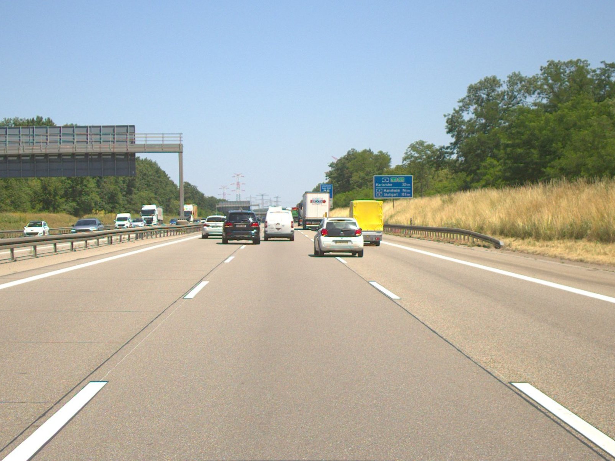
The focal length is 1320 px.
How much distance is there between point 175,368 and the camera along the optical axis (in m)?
12.8

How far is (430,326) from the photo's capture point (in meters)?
17.5

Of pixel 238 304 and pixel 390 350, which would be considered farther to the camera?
pixel 238 304

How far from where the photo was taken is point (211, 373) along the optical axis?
12.4 meters

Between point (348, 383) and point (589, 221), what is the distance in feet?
137

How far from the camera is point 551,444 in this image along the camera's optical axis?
871 centimetres

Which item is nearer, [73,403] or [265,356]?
[73,403]

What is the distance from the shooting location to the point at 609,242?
4675 centimetres

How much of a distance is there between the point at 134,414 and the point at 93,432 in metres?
0.79

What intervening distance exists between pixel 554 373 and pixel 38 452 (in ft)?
19.3

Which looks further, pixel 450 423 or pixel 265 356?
pixel 265 356

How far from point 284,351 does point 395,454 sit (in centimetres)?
617

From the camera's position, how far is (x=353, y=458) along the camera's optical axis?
807cm

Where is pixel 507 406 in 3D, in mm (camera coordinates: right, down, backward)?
(1565, 1365, -10320)

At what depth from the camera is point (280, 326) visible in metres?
17.4

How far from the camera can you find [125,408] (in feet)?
33.0

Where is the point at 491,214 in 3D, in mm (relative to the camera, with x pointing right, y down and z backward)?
(11007, -970, -79154)

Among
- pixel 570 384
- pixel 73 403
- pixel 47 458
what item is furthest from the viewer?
pixel 570 384

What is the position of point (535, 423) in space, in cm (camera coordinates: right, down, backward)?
(163, 138, -948)

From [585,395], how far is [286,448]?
3.49 metres

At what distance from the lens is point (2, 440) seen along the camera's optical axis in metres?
8.64

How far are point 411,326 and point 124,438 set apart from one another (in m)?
9.02

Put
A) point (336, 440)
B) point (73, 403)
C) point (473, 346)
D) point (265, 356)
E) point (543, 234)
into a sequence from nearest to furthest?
point (336, 440) < point (73, 403) < point (265, 356) < point (473, 346) < point (543, 234)
